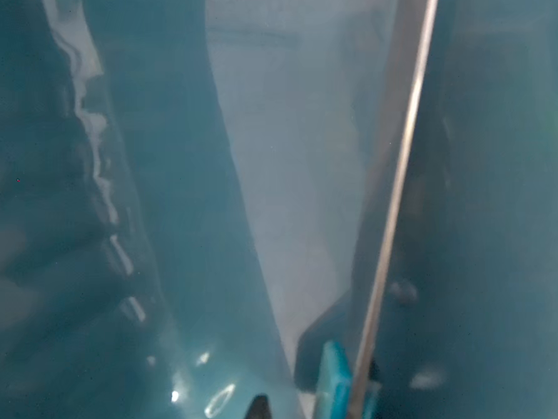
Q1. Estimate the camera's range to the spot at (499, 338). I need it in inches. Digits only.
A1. 3.1

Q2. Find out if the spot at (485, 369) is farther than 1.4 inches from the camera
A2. yes

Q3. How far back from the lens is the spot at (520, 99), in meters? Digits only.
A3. 0.068

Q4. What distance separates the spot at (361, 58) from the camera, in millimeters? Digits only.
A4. 76

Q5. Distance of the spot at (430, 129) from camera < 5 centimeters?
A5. no

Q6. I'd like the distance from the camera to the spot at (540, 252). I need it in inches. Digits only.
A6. 2.9

